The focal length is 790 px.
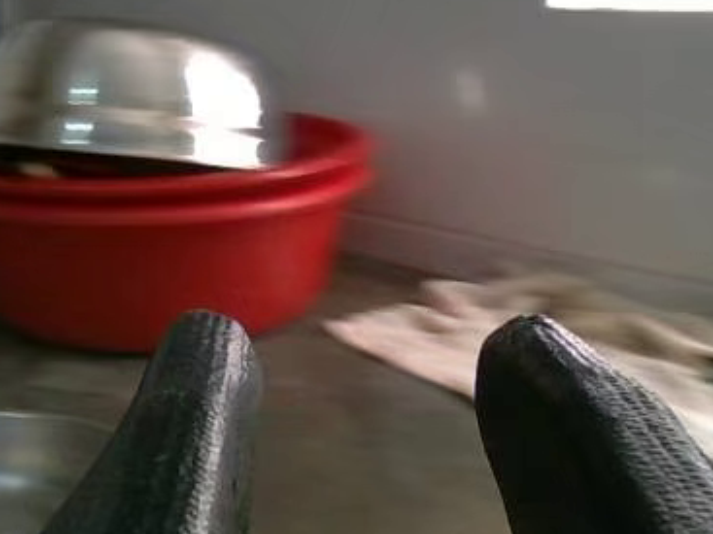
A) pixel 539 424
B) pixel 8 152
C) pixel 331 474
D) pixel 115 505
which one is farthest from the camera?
pixel 8 152

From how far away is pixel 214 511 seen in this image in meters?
0.064

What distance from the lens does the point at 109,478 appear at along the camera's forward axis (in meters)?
0.066

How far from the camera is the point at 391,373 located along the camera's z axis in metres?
0.430

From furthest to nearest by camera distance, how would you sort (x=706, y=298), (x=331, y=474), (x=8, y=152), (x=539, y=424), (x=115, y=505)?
1. (x=706, y=298)
2. (x=8, y=152)
3. (x=331, y=474)
4. (x=539, y=424)
5. (x=115, y=505)

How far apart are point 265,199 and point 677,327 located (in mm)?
250

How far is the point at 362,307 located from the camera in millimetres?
521

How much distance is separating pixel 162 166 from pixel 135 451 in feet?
1.167

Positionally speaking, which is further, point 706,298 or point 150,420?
point 706,298

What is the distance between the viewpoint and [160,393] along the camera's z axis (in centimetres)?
7.7

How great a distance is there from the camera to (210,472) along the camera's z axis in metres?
0.066

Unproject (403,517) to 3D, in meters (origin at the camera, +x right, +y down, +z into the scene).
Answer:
(0.017, 0.096, 0.303)

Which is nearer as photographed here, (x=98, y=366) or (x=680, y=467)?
(x=680, y=467)

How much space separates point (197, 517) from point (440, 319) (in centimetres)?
43.2

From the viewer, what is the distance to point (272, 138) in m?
0.465

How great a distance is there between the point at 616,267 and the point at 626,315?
0.150 feet

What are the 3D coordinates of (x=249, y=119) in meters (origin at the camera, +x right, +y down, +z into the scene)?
(-0.062, -0.085, 0.451)

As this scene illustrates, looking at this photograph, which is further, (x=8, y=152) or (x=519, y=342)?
(x=8, y=152)

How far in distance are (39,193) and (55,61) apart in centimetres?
9.6

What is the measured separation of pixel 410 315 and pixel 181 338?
16.24 inches

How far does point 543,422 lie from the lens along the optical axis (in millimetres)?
83

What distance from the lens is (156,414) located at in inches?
2.86

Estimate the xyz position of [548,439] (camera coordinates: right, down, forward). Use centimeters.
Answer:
(1.9, 1.7, 8.0)
